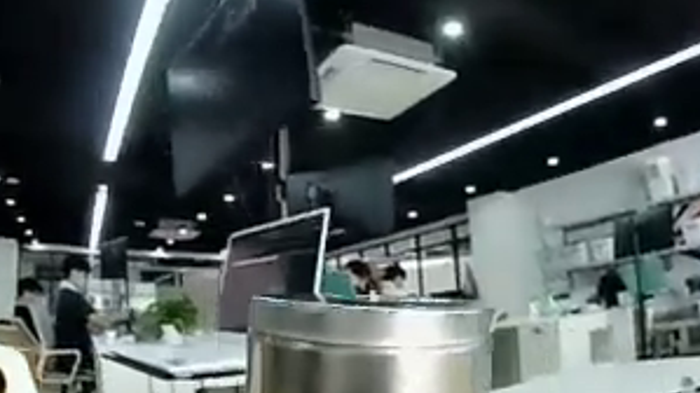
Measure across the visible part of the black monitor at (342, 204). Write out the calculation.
Physical size: about 28.9 cm
Edges: (338, 168), (345, 231)
Size in the image = sqrt((345 - 338)^2 + (231 - 168)^2) = 63 px
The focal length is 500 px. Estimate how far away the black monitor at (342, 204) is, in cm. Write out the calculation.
Distance from the camera = focal length * physical size / size in the image = 500 * 28.9 / 63 = 229.4 cm
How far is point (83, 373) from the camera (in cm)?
293.1
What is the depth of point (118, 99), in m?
3.405
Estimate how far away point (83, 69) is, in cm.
354.2
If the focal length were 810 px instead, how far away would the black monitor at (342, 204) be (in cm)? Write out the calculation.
Distance from the camera = focal length * physical size / size in the image = 810 * 28.9 / 63 = 371.6 cm
